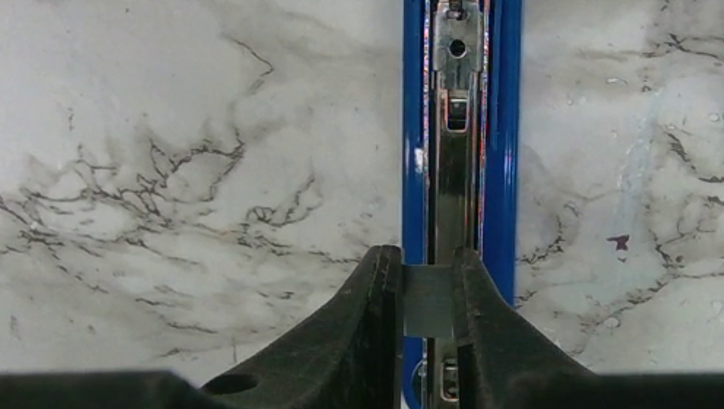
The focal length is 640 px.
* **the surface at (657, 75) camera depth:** 16.7 centimetres
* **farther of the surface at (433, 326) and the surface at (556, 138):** the surface at (556, 138)
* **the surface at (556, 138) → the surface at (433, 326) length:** 7.1 centimetres
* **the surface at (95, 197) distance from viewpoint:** 22.1 centimetres
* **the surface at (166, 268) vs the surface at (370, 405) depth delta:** 13.6 centimetres
